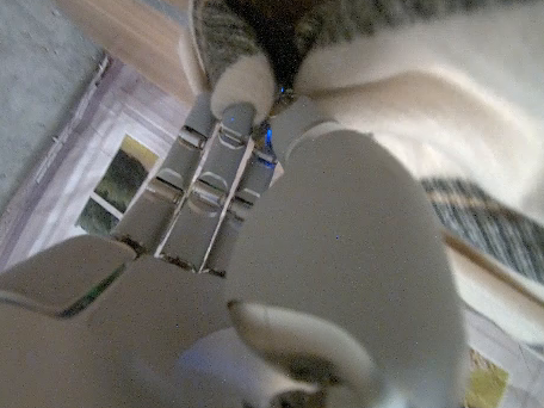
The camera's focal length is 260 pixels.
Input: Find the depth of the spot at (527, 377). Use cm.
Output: It's roughly 40.9cm from the lens.
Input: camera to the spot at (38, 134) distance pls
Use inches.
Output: The spot at (38, 134) sits about 19.5in away.
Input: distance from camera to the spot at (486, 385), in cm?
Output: That's 40.9cm.
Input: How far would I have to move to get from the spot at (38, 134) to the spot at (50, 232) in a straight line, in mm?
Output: 194mm
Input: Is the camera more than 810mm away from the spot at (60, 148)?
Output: no
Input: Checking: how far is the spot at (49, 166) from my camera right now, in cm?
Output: 46.8cm from the camera.
